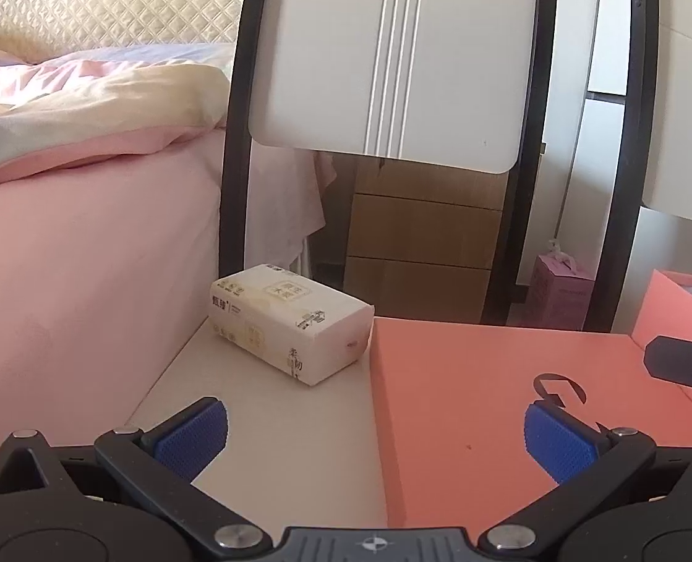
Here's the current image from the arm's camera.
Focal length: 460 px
- depth reading for the surface at [308, 200]: 95 centimetres
- the surface at [687, 458] distance to camera: 7 centimetres
- d(the surface at [240, 336], the surface at [256, 166]): 27 centimetres
- the surface at [221, 21] observed depth: 107 centimetres
- the surface at [256, 166] z-depth: 59 centimetres
- point-to-point distance the surface at [221, 21]–the surface at [593, 401]: 121 centimetres
- camera range to the surface at [78, 270]: 25 centimetres
